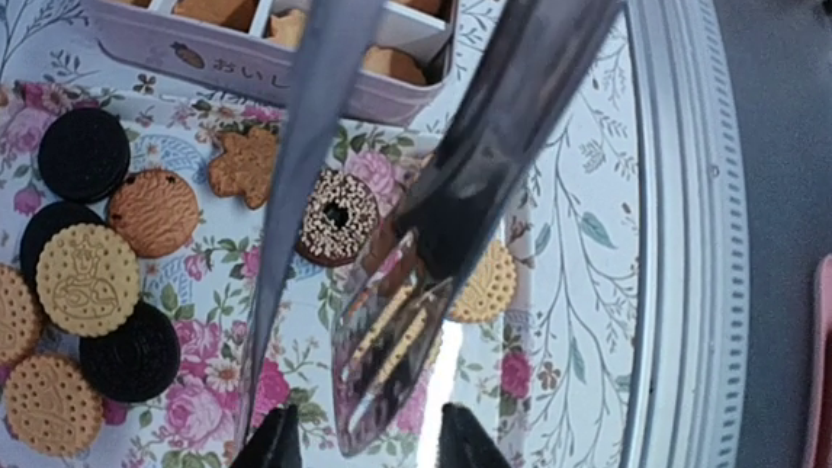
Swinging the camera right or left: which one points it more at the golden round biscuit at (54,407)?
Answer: left
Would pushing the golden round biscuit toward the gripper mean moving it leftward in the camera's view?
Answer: no
